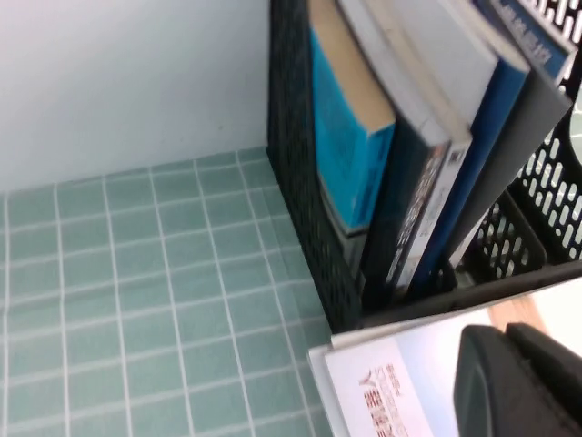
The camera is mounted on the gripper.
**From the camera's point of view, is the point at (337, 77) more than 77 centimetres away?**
no

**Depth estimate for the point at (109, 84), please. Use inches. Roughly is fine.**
21 inches or so.

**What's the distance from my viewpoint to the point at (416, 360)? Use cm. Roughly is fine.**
43 centimetres, roughly.

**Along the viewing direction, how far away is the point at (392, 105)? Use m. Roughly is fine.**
0.35 metres or so.

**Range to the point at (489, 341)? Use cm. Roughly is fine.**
Somewhere near 10 centimetres.

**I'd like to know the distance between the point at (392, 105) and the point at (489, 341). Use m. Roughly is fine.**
Looks like 0.27 metres.

